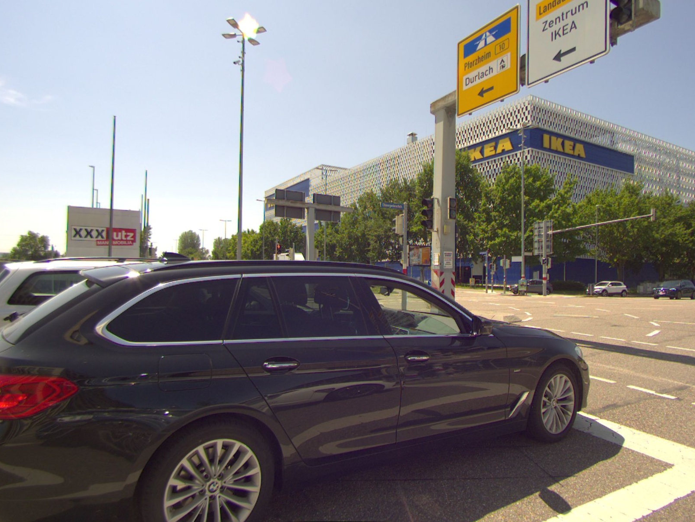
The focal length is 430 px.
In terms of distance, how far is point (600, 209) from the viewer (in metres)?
51.8

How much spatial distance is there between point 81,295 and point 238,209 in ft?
70.9

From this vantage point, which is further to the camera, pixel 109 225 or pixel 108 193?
pixel 109 225

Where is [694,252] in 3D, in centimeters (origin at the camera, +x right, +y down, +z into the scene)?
(5153, -121, 6462)

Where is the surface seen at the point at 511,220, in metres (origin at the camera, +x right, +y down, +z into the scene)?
(19.52, -4.64, 51.25)

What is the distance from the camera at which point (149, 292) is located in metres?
2.27

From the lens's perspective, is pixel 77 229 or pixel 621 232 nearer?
pixel 77 229

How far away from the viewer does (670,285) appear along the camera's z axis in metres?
36.9

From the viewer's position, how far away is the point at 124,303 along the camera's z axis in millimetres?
2127

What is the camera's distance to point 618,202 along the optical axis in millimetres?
52136

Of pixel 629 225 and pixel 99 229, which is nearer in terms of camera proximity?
pixel 99 229

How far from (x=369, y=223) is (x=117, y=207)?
48.2 metres

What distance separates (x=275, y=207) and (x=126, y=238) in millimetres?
14223

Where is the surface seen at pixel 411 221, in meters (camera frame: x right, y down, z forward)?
(10.19, -6.08, 68.86)

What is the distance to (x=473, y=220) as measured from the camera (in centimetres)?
5845

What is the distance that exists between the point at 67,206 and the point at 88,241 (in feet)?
9.41

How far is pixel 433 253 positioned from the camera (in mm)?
11495

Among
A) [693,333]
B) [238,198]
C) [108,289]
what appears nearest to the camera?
[108,289]

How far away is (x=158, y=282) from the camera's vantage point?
2.28 meters

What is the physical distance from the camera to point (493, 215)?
179 ft

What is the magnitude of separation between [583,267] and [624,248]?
2428 cm

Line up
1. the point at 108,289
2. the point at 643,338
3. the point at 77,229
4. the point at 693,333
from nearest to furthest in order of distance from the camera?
the point at 108,289 < the point at 643,338 < the point at 693,333 < the point at 77,229

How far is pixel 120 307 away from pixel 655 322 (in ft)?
45.9
